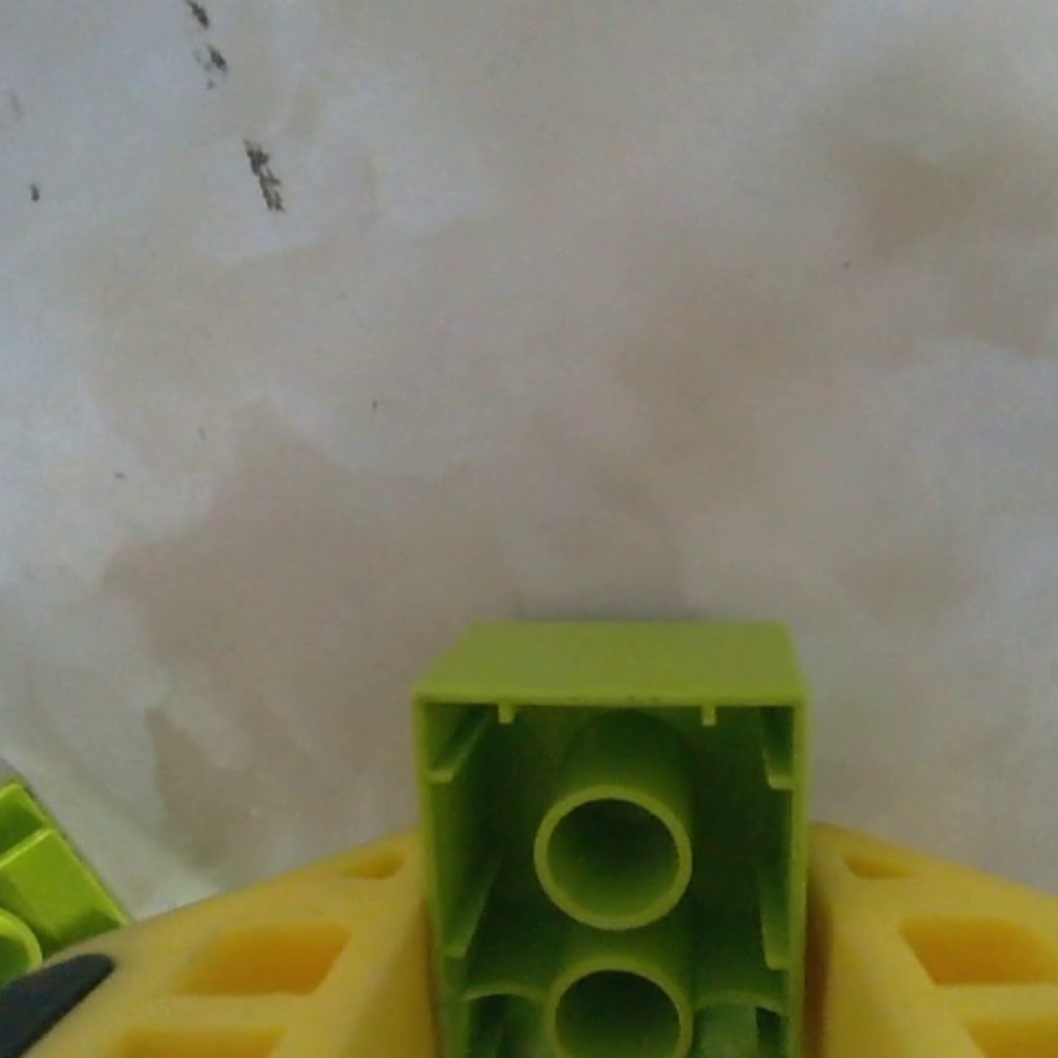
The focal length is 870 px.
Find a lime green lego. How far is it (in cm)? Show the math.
Pixel: (613, 770)
Edges: (426, 840), (805, 840)
Apparent span = 805 − 426 = 379 px
True span ≈ 3.2 cm
Distance from the camera = focal length × true span ÷ apparent span = 870 × 3.2 ÷ 379 = 7.3 cm
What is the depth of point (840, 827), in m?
0.092
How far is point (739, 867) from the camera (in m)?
0.084
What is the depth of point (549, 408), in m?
0.087
